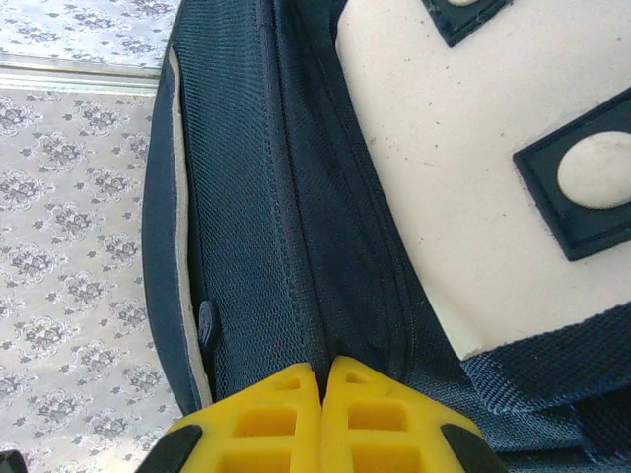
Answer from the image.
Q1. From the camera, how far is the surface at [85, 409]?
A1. Roughly 615 millimetres.

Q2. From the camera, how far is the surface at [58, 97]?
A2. Roughly 630 millimetres.

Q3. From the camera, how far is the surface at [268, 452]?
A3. Roughly 59 millimetres.

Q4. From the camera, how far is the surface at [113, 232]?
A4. Roughly 660 millimetres.

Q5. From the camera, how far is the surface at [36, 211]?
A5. Roughly 602 millimetres.

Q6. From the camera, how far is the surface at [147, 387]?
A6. Roughly 667 millimetres.

